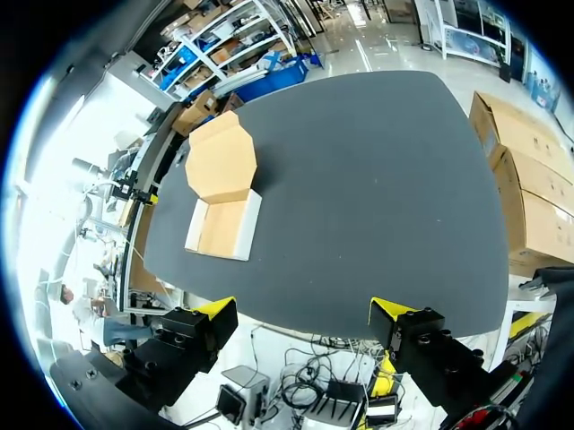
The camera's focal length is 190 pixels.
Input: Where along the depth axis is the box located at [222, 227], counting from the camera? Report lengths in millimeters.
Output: 432mm
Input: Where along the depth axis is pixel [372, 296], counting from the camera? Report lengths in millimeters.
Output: 260mm
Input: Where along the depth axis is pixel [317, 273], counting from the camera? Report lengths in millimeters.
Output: 307mm
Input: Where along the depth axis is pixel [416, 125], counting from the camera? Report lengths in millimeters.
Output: 303mm
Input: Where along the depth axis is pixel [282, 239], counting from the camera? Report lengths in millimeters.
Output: 354mm
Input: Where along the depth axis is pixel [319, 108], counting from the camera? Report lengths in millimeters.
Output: 431mm
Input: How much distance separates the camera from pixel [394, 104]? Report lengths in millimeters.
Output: 341mm
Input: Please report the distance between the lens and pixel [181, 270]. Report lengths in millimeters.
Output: 471mm
